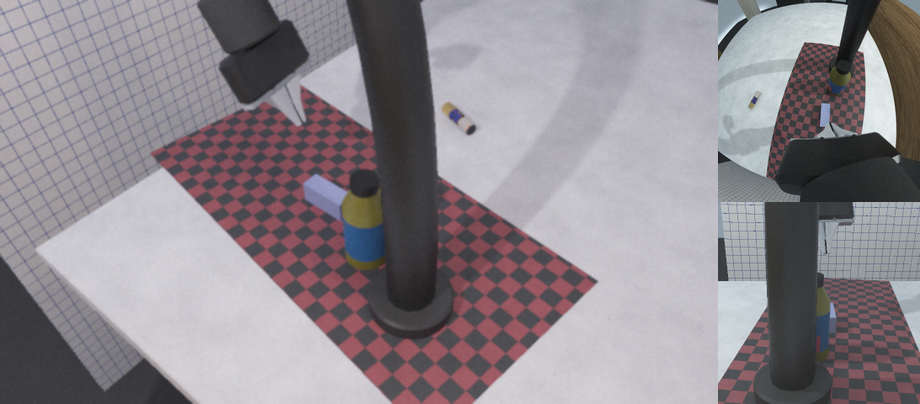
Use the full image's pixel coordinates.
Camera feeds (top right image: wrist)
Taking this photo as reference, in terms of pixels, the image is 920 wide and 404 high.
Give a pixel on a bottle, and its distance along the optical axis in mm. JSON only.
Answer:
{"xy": [839, 77], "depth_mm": 194}

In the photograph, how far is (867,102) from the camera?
276 millimetres

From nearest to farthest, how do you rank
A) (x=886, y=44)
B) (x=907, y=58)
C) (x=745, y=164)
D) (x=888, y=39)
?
1. (x=745, y=164)
2. (x=907, y=58)
3. (x=888, y=39)
4. (x=886, y=44)

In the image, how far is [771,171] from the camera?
213 mm

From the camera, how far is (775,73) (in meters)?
0.309

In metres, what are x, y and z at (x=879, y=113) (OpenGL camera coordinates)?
(0.203, -0.040, -0.265)

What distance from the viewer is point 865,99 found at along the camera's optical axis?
0.278 metres

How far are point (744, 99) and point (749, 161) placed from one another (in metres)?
0.235

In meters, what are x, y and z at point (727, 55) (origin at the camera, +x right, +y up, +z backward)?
(-0.654, 0.336, -0.379)

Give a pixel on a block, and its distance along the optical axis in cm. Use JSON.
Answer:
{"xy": [825, 114], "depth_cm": 23.8}

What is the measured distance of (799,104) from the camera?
0.275 meters

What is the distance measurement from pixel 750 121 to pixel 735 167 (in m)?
0.716

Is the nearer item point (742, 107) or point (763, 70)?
point (742, 107)

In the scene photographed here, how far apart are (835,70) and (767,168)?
1.157 ft

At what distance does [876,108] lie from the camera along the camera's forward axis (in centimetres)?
27.0

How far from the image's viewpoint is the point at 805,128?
0.255 meters

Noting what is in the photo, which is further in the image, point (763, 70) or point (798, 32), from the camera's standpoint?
point (798, 32)

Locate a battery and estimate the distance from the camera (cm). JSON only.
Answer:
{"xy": [754, 99], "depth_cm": 26.4}

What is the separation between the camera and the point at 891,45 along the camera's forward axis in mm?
462

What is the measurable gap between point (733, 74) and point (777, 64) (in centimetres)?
28.1
